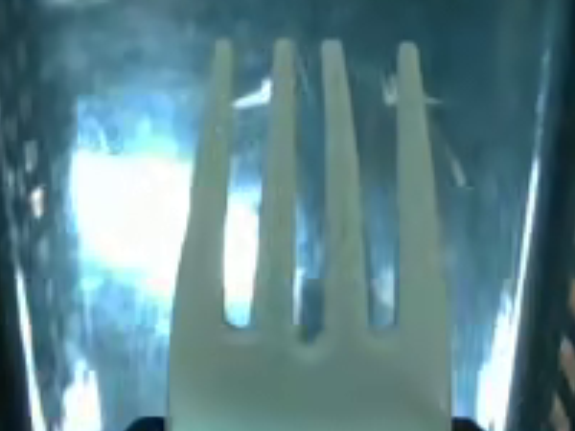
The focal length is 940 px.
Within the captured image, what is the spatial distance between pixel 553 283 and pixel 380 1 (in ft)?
0.191

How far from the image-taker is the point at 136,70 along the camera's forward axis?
0.519 feet

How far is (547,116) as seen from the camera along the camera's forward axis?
6.24 inches

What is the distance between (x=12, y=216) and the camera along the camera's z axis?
6.72 inches

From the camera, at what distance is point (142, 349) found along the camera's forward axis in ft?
0.600

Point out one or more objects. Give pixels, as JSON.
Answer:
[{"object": "white fork", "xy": [309, 366]}]

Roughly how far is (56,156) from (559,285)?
0.299 ft

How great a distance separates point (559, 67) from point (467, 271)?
0.136 ft

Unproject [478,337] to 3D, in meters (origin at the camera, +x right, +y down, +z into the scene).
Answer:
(0.036, 0.023, 0.179)

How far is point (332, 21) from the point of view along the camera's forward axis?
0.154 metres

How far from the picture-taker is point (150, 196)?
168mm

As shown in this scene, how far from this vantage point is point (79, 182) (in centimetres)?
16.8

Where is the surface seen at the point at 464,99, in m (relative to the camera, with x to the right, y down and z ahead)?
(0.030, -0.020, 0.158)

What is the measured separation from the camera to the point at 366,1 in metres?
0.152
